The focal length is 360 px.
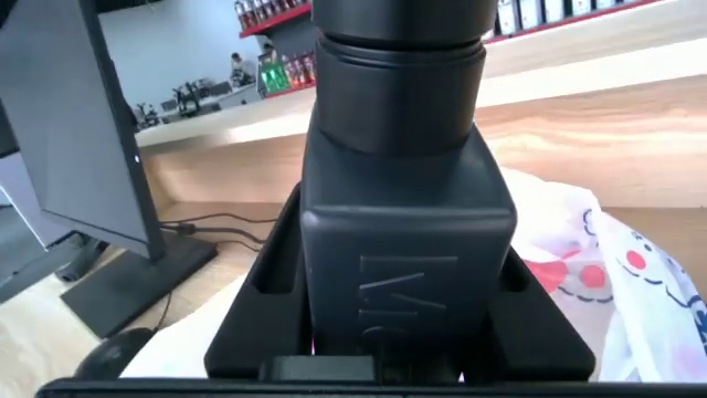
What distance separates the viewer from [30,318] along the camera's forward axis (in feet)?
2.017

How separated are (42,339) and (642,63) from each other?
2.569 ft

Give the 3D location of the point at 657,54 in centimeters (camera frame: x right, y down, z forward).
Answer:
(18.4, -8.8, 21.6)

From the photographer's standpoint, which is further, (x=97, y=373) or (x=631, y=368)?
(x=97, y=373)

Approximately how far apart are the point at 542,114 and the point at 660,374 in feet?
0.783

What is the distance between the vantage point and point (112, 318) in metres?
0.513

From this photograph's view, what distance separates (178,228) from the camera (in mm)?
677

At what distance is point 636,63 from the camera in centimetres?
22.3

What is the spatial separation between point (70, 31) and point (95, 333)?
39.3 centimetres

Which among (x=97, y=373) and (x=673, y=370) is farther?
(x=97, y=373)

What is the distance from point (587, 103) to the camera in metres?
0.317

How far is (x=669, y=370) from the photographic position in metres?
0.181

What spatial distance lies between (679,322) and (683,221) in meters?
0.167

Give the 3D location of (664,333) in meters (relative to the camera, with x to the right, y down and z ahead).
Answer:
(0.167, 0.071, 0.192)

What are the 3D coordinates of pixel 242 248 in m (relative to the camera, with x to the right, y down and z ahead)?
(-0.180, 0.080, 0.589)

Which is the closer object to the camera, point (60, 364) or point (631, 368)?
point (631, 368)

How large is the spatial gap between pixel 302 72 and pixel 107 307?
1.953 meters

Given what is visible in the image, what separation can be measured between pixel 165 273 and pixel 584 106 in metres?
0.594

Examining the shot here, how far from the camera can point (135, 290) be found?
0.556m

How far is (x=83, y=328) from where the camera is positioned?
533 millimetres

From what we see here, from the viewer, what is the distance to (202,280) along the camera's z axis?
54.0 cm
